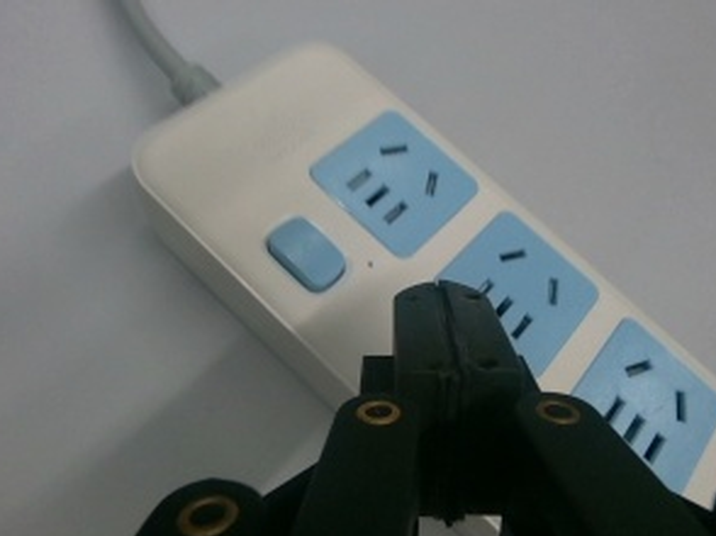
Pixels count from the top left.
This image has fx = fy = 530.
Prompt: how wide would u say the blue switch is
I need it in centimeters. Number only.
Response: 1.2

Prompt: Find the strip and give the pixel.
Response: column 237, row 157

